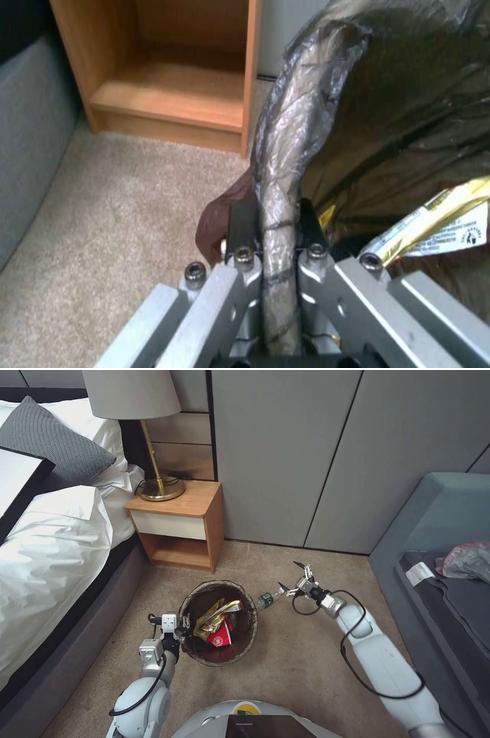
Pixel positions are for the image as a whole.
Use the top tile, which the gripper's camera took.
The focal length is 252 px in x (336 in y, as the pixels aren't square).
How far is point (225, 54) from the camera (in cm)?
76.1
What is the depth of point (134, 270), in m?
0.430
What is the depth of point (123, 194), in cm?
51.5
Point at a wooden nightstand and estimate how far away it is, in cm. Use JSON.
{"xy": [174, 76], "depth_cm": 66.7}
